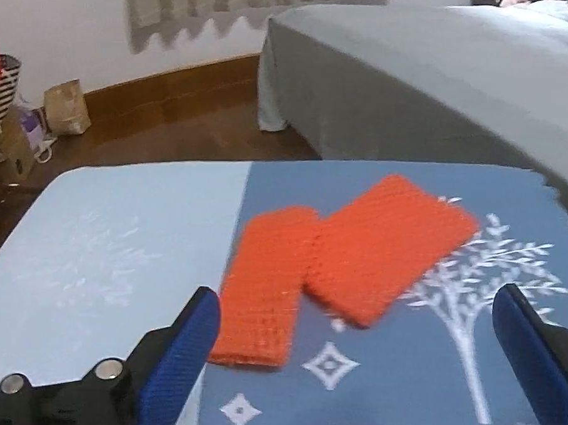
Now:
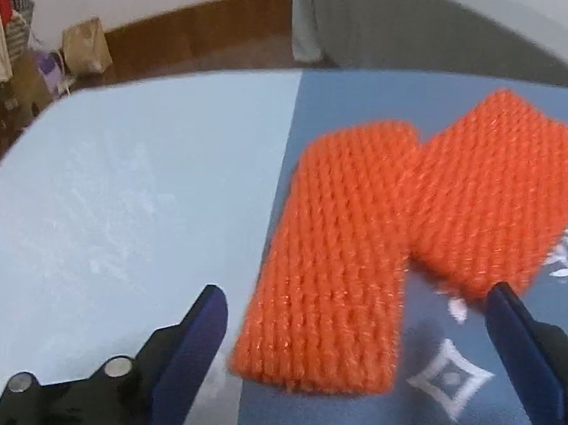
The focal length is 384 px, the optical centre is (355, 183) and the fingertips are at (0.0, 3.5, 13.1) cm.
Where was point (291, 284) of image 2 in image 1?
[232, 307]
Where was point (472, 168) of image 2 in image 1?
[357, 234]
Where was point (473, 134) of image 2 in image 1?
[362, 211]
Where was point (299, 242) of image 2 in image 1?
[238, 283]
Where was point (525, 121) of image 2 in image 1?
[405, 198]
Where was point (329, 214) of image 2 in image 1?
[256, 267]
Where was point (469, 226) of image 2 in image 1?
[347, 273]
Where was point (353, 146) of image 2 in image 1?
[275, 223]
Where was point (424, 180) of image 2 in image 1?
[320, 244]
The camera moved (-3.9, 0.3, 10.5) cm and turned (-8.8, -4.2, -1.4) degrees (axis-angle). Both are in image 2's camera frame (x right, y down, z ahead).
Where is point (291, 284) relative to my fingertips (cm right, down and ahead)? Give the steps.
Same point in image 1: (232, 307)
Lens distortion: too large to triangulate
Depth by eye ≈ 14.1 cm
Right of the camera = (x - centre x) * depth / focal length = (291 - 355) * 14.1 / 384 = -2.4 cm
Down from the camera = (y - centre y) * depth / focal length = (284 - 183) * 14.1 / 384 = 3.7 cm
Offset = (right, down, depth) - fingertips = (-2.4, 3.7, 14.1) - (0.0, 3.5, 13.1) = (-2.4, 0.2, 1.0) cm
Between the fingers? maybe
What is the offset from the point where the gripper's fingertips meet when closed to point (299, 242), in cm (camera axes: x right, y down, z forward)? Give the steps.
Same point in image 1: (238, 283)
Lens distortion: too large to triangulate
Depth by eye ≈ 15.6 cm
Right of the camera = (x - centre x) * depth / focal length = (299 - 355) * 15.6 / 384 = -2.3 cm
Down from the camera = (y - centre y) * depth / focal length = (242 - 183) * 15.6 / 384 = 2.4 cm
Offset = (right, down, depth) - fingertips = (-2.3, 2.4, 15.6) - (0.0, 3.5, 13.1) = (-2.3, -1.1, 2.5) cm
Between the fingers? no
